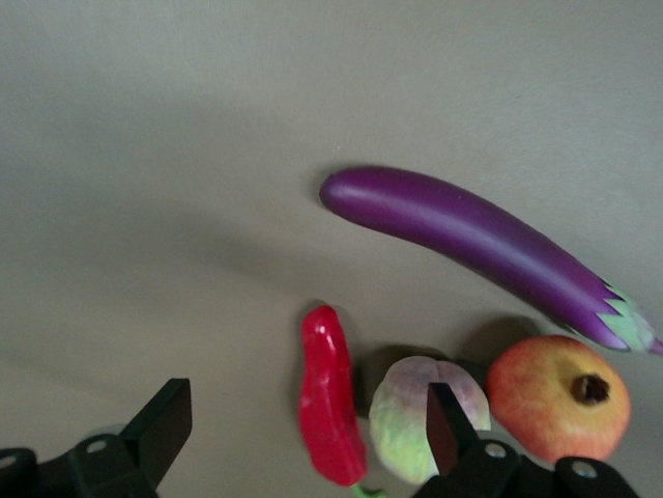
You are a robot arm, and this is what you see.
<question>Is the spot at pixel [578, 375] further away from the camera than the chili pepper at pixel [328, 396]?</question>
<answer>no</answer>
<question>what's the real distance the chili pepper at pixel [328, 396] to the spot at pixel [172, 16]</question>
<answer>It comes to 0.249 metres.</answer>
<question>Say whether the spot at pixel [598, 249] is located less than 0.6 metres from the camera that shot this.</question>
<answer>yes</answer>
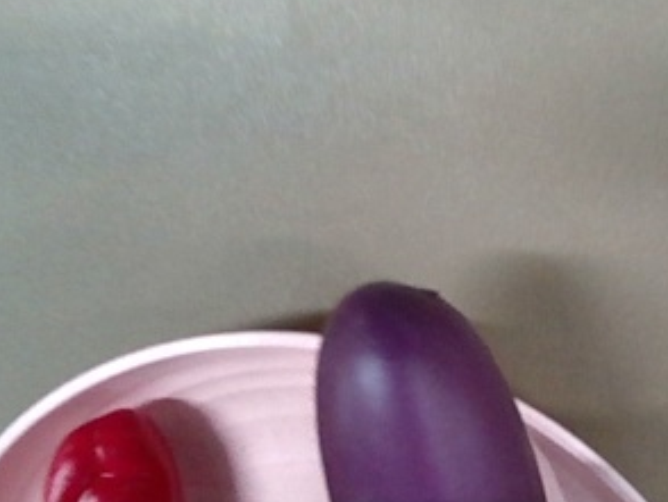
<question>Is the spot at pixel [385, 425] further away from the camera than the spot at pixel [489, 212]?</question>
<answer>no</answer>
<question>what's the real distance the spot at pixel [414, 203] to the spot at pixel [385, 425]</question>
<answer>It comes to 0.070 metres.</answer>
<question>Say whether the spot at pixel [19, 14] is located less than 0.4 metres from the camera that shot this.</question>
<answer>yes</answer>
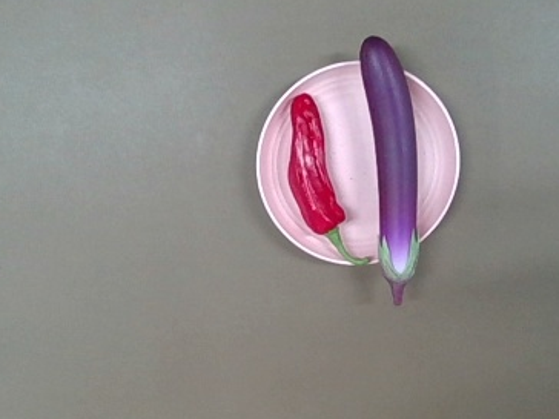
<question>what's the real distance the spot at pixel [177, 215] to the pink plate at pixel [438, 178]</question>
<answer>It comes to 0.271 metres.</answer>
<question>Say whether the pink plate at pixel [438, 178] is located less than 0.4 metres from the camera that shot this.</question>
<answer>no</answer>
